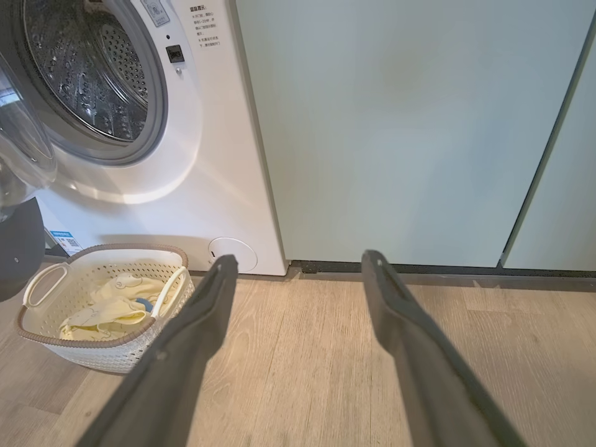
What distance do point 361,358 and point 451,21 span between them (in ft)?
1.739

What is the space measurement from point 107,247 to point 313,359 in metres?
0.506

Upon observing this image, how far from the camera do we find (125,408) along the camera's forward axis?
0.062m

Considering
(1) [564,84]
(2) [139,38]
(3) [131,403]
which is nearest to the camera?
(3) [131,403]

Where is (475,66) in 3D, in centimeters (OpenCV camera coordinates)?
(22.1, -19.6, 37.1)

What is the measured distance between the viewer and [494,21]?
33.9cm

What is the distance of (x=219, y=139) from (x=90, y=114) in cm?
30.5

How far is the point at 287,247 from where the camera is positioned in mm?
638

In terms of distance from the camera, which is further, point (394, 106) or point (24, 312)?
point (24, 312)

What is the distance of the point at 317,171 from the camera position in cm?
50.9

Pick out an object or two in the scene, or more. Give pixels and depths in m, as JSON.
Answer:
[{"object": "basket", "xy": [109, 357], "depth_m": 0.505}, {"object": "floor", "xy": [517, 364], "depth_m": 0.510}, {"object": "clothes", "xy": [109, 304], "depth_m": 0.555}]

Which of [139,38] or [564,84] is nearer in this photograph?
[564,84]

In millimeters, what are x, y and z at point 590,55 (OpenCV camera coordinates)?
(346, -199, 339)

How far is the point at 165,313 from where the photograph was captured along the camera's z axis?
1.718ft

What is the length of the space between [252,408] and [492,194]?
1.725ft

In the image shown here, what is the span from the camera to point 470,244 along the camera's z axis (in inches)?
21.71

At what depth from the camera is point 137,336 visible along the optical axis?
1.571ft

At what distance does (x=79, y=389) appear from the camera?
22.68 inches
